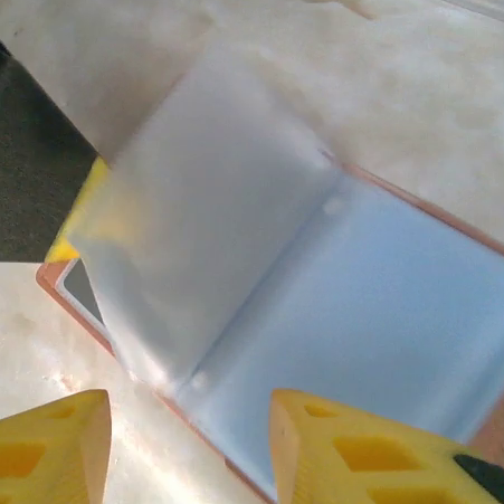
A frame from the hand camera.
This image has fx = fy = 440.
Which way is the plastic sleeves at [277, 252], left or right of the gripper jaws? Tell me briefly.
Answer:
I'm going with right.
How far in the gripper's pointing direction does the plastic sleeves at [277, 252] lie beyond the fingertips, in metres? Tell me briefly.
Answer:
0.061 m ahead.
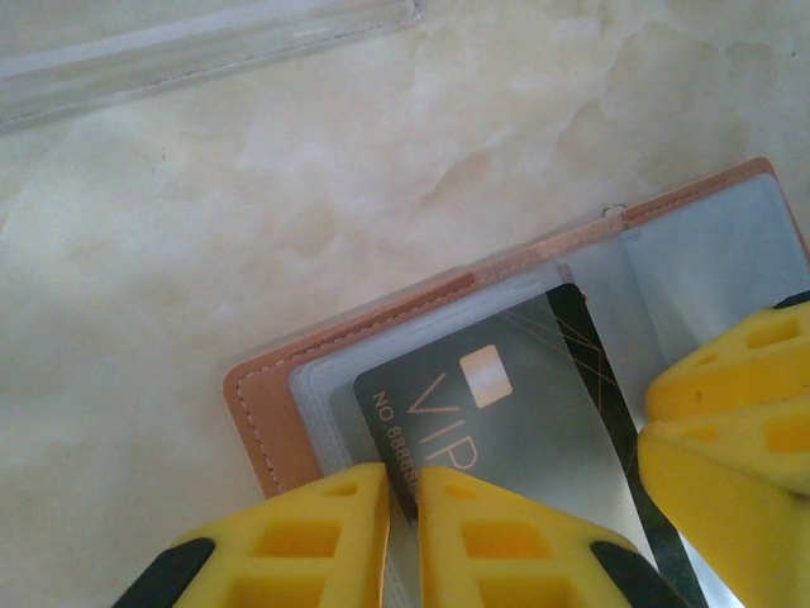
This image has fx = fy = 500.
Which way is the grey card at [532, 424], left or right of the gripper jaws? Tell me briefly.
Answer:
I'm going with right.
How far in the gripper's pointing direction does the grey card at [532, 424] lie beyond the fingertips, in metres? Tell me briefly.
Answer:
0.015 m ahead.
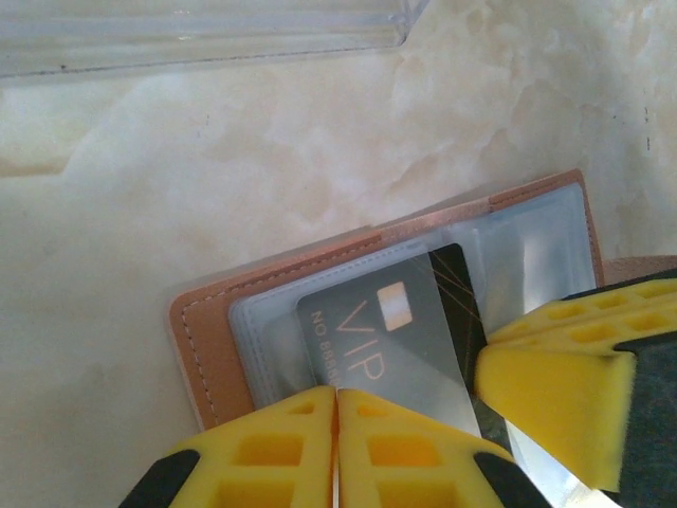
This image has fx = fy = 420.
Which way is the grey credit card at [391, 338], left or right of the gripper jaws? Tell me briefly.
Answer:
I'm going with right.
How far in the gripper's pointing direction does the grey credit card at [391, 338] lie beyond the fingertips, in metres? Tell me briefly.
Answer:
0.018 m ahead.
